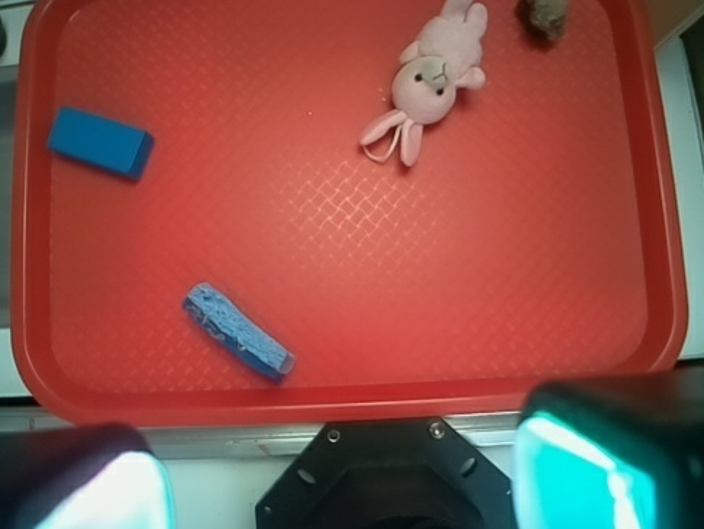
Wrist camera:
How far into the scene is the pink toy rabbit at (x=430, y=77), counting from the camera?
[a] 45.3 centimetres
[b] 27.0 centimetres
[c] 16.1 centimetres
[b] 27.0 centimetres
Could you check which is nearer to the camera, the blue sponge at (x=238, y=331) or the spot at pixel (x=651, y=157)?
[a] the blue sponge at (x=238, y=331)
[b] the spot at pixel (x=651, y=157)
[a] the blue sponge at (x=238, y=331)
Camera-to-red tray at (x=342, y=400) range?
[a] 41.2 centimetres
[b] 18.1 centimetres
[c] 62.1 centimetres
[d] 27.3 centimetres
[d] 27.3 centimetres
